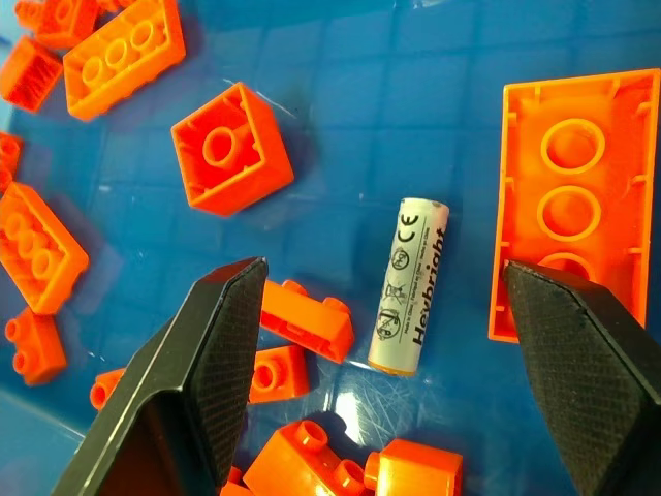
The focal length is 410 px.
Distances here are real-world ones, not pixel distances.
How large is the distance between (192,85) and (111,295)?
9.9 cm

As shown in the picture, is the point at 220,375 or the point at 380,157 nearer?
the point at 220,375

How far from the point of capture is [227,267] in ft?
0.300

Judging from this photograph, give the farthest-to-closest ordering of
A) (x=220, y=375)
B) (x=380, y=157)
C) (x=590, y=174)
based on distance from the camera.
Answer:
(x=380, y=157), (x=590, y=174), (x=220, y=375)

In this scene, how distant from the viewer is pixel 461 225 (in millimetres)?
119

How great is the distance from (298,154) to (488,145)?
0.209 feet

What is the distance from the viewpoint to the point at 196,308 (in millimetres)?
71

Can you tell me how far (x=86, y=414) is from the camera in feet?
0.570

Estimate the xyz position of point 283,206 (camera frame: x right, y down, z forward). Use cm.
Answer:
(-1.5, -1.5, 14.7)

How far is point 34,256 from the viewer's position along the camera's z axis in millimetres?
182

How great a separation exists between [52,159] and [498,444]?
239 millimetres

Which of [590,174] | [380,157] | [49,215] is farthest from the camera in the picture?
[49,215]

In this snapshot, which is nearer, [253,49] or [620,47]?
[620,47]

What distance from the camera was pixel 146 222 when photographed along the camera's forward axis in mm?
177

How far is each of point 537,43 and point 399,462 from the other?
0.123 metres

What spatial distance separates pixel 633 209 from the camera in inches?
3.60

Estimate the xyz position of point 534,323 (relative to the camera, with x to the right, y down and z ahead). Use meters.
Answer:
(0.044, 0.016, 0.084)

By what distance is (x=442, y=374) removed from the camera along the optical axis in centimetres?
11.7

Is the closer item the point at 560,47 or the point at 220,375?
the point at 220,375

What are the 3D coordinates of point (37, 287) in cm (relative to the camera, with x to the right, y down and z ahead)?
(-13.1, 1.8, 18.4)

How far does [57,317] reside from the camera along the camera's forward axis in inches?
7.51

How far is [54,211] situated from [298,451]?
0.572 feet

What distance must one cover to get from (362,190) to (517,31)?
0.216ft
